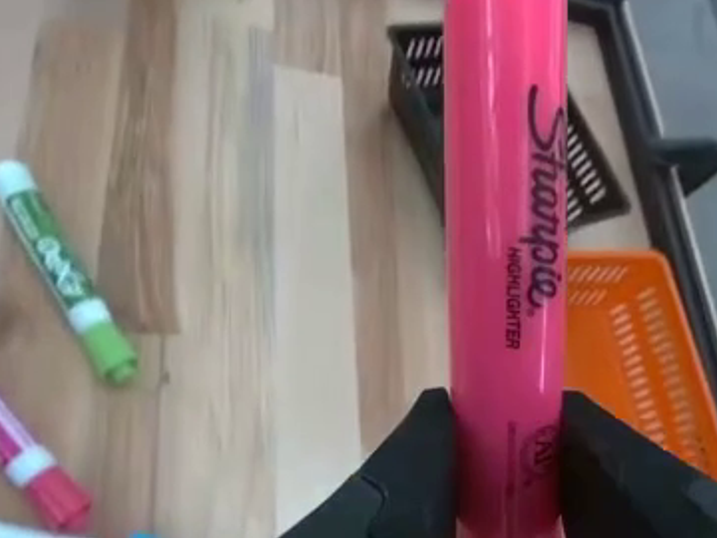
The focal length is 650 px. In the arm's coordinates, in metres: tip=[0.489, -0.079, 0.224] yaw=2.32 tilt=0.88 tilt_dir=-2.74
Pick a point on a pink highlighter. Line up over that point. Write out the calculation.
Pink highlighter: at (504, 200)
Spot straight below the gripper: (504, 411)
Error right in the picture ≈ -0.015 m
Error up in the picture ≈ 0.019 m
Picture right, in the arm's axes = (cos(yaw), sin(yaw)) = (cos(2.32), sin(2.32)) = (-0.681, 0.732)
Picture up, in the arm's axes = (-sin(yaw), cos(yaw)) = (-0.732, -0.681)
Move = error right · picture right + error up · picture up = -0.015 · (-0.681, 0.732) + 0.019 · (-0.732, -0.681) = (-0.004, -0.024) m
Target = tip + move = (0.489, -0.079) + (-0.004, -0.024) = (0.485, -0.103) m
Length of the move = √((-0.004)² + (-0.024)²) = 0.024 m
Lined up already (within 0.02 m)? 0.024 ≥ 0.02, so no
